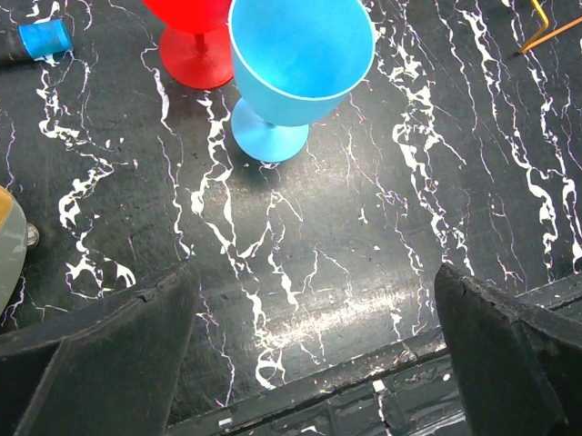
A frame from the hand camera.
the blue cap @ column 46, row 40 separation from fingertips (millimetres) = 336
TCP lateral offset to the black marker @ column 4, row 47 (millimetres; positive means right) = -259
the black marker @ column 4, row 47 ahead of fingertips along the gripper's pointing direction (millimetres) = 231
